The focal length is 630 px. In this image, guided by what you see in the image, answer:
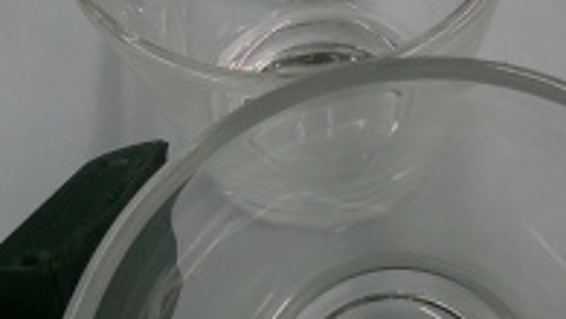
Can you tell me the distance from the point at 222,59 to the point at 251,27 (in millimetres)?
13

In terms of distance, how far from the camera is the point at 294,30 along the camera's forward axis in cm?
18.5

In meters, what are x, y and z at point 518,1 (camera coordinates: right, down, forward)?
(0.072, -0.048, 0.185)

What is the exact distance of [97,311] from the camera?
7.3 centimetres

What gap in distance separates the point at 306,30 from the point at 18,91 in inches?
3.41

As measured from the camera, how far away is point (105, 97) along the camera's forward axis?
189 mm

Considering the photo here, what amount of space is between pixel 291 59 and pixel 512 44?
2.56 inches

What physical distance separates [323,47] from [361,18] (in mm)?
16

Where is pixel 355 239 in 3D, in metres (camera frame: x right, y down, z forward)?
(0.015, 0.016, 0.131)

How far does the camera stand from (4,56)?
0.655 feet

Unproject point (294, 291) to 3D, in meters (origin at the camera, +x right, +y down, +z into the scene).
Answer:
(0.003, 0.026, 0.127)

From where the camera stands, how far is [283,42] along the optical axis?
184 mm

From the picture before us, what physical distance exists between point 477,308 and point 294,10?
105 millimetres

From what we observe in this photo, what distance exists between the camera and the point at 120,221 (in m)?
0.078

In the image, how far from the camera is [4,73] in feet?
0.646

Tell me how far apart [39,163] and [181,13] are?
59 millimetres

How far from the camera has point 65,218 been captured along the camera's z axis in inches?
3.05

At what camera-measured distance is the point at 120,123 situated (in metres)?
0.184
